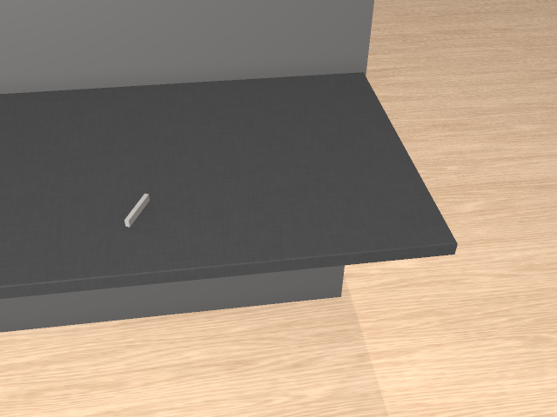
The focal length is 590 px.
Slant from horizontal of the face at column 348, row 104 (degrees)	0°
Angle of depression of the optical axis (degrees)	40°
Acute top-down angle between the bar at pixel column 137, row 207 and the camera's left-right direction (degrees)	73°
